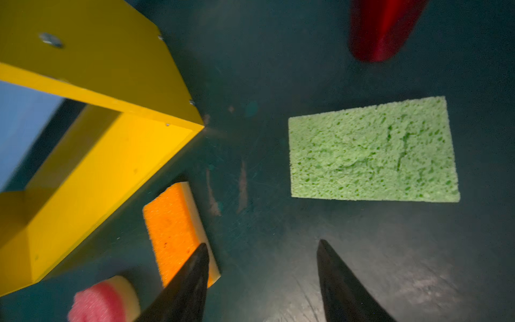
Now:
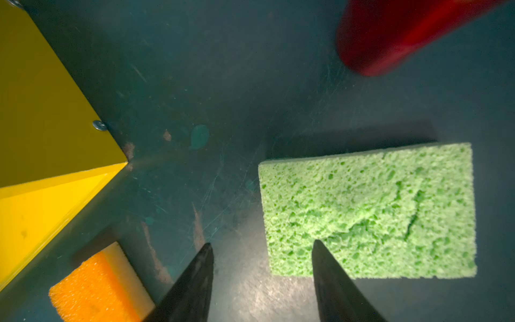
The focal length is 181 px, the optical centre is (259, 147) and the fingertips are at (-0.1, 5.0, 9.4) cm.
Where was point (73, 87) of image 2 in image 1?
[181, 80]
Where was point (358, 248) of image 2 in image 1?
[358, 175]
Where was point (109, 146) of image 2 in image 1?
[195, 113]
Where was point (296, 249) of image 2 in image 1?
[311, 176]
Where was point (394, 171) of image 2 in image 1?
[385, 117]
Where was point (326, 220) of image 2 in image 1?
[334, 156]
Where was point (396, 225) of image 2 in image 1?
[388, 158]
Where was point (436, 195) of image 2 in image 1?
[419, 135]
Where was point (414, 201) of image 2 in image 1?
[402, 140]
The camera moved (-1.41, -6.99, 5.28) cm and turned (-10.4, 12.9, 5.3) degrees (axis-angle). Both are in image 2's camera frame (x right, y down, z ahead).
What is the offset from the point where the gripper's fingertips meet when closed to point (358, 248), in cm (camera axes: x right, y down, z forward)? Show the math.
In image 1: (358, 175)
Lens distortion: small
Corrected for the turn = (358, 175) rotated by (10.4, -12.9, -5.3) degrees = (310, 134)
Parallax in y = 134 − 248 = -114 px
Pixels from centre = 134 − 147 = -13 px
Depth = (focal length × move down − pixels from centre × move ahead) ÷ parallax = (181 × (-6.99) − (-13) × 5.28) ÷ (-114) = (-1265.19 − (-68.64)) ÷ (-114) = -1196.55 ÷ (-114) = 10.5 cm
Right of the camera ≈ 5.8 cm
Down from the camera ≈ 5.5 cm
From the fingertips = (right, down, depth) − fingertips = (5.8, 5.5, 10.5) − (-0.1, 5.0, 9.4) = (5.9, 0.5, 1.1) cm
Between the fingers? no
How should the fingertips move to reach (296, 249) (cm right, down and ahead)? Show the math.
In image 1: (311, 176)
Lens distortion: small
Corrected for the turn = (311, 176) rotated by (10.4, -12.9, -5.3) degrees = (269, 140)
Parallax in y = 140 − 249 = -109 px
Pixels from centre = 140 − 147 = -7 px
Depth = (focal length × move down − pixels from centre × move ahead) ÷ parallax = (181 × (-6.99) − (-7) × 5.28) ÷ (-109) = (-1265.19 − (-36.96)) ÷ (-109) = -1228.23 ÷ (-109) = 11.3 cm
Right of the camera ≈ 2.3 cm
Down from the camera ≈ 6.0 cm
From the fingertips = (right, down, depth) − fingertips = (2.3, 6.0, 11.3) − (-0.1, 5.0, 9.4) = (2.4, 1.0, 1.9) cm
Between the fingers? maybe
